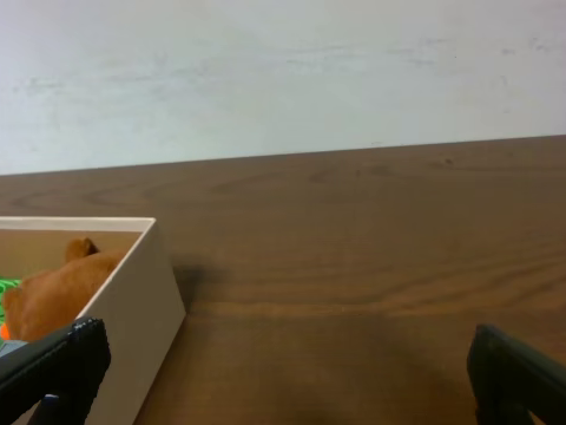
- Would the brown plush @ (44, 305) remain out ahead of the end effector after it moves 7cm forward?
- yes
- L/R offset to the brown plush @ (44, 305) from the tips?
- left: 16.0cm
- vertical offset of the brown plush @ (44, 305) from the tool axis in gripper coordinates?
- down: 9.1cm
